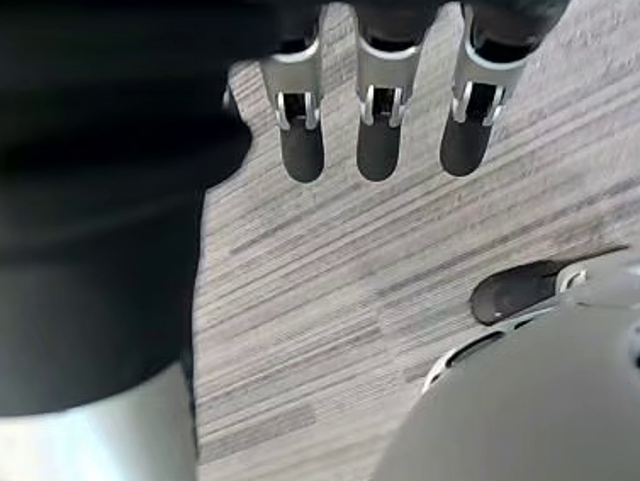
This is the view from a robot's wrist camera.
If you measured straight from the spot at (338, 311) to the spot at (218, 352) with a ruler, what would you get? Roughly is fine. 8 inches
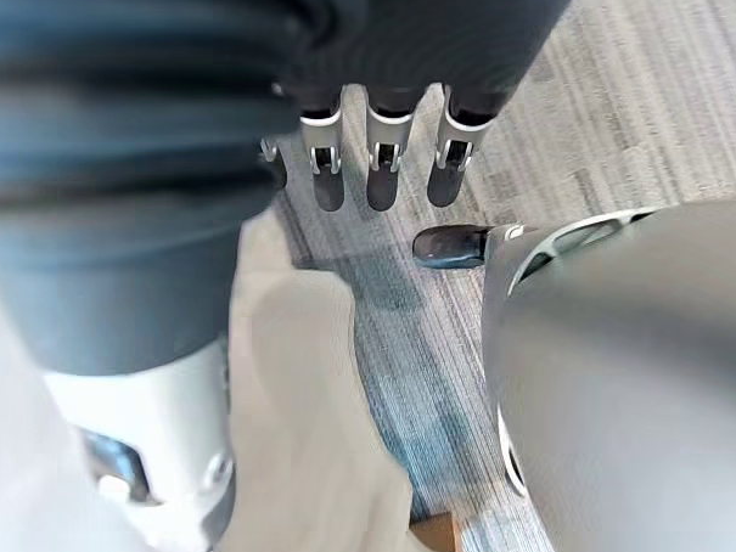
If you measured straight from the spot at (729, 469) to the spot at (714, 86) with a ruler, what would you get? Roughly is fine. 29 inches
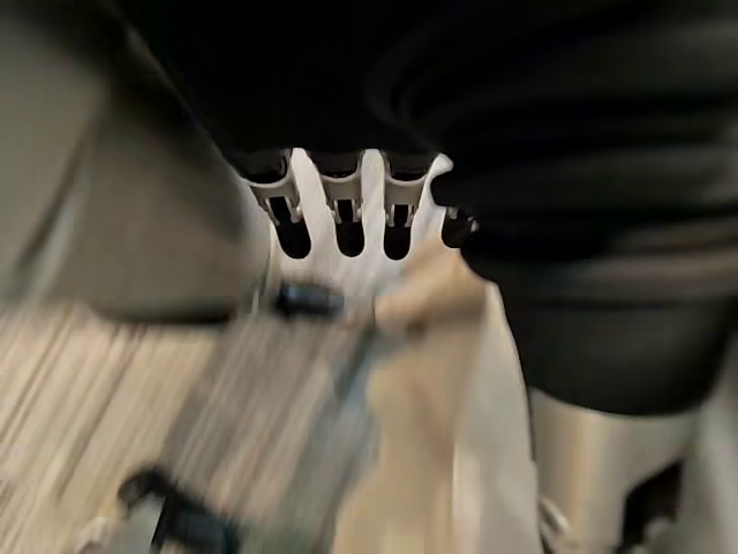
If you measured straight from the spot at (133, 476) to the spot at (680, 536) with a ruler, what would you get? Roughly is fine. 27 inches
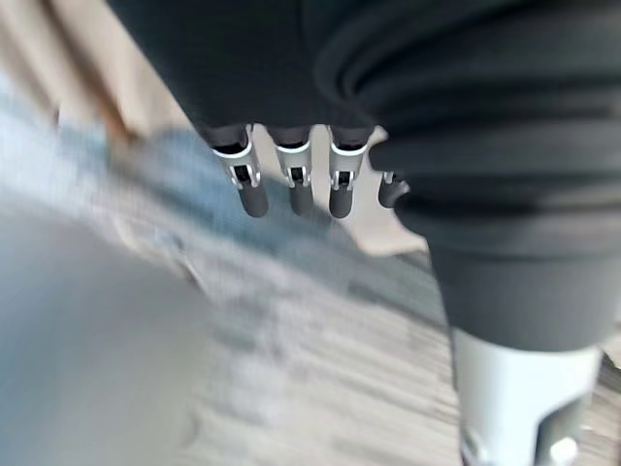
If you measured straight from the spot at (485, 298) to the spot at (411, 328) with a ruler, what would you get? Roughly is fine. 31 inches
